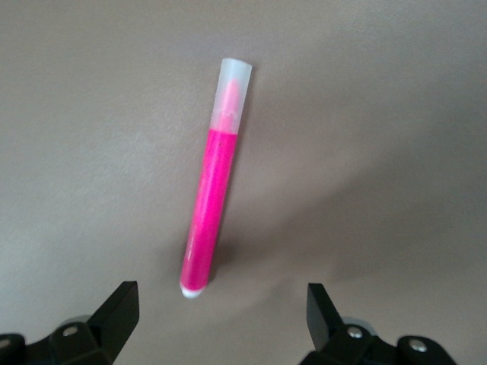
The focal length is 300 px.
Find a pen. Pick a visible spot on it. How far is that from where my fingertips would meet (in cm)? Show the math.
Where the fingertips would meet: pixel (226, 290), depth ≈ 16.4 cm
Pen: pixel (214, 191), depth ≈ 15.7 cm
Ahead = object depth − fingertip depth = 15.7 − 16.4 = -0.7 cm
Right of the fingertips ≈ -0.6 cm
Down from the fingertips ≈ -5.6 cm
Straight-line distance = √(ahead² + right² + down²) = √((-0.7)² + (-0.6)² + (-5.6)²) = 5.7 cm
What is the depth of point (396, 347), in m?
0.102
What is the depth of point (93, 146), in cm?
17.0
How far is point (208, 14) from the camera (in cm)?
15.1
